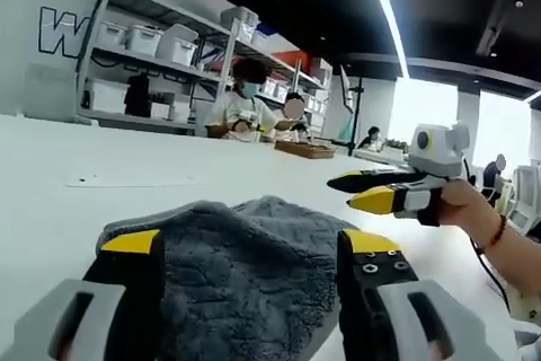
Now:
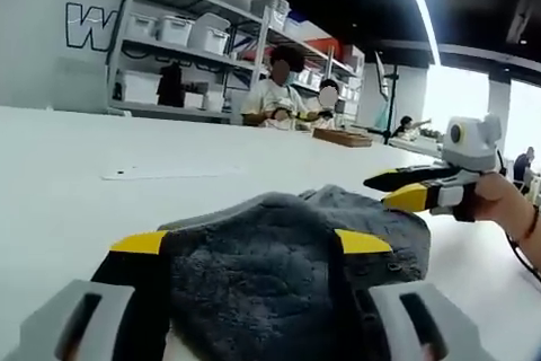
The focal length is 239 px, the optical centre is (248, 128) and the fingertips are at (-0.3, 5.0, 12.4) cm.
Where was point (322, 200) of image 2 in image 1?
[258, 209]
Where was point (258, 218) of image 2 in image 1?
[189, 221]
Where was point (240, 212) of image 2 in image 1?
[173, 216]
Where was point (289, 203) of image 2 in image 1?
[216, 210]
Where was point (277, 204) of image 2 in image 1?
[206, 211]
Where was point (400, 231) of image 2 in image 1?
[325, 239]
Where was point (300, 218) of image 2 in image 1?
[226, 223]
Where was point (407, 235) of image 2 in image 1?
[330, 243]
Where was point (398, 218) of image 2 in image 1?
[330, 227]
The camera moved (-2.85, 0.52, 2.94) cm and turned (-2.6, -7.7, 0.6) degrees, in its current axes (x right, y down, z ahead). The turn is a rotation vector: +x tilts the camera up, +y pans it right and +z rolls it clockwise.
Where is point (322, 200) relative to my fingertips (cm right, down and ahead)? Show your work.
Match in image 1: (258, 209)
Lens distortion: too large to triangulate
Depth by eye ≈ 24.1 cm
Right of the camera ≈ 8.0 cm
Down from the camera ≈ 7.8 cm
From the fingertips = (right, down, depth) − fingertips = (8.0, 7.8, 24.1) − (-0.3, 5.0, 12.4) = (8.3, 2.8, 11.7) cm
If I closed now, would that point be between the fingertips? no
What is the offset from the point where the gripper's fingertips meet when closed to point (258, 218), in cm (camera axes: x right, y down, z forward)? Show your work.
Match in image 1: (189, 221)
Lens distortion: too large to triangulate
Depth by eye ≈ 15.8 cm
Right of the camera ≈ 0.7 cm
Down from the camera ≈ 6.3 cm
From the fingertips = (right, down, depth) − fingertips = (0.7, 6.3, 15.8) − (-0.3, 5.0, 12.4) = (1.0, 1.3, 3.4) cm
If I closed now, would that point be between the fingertips? no
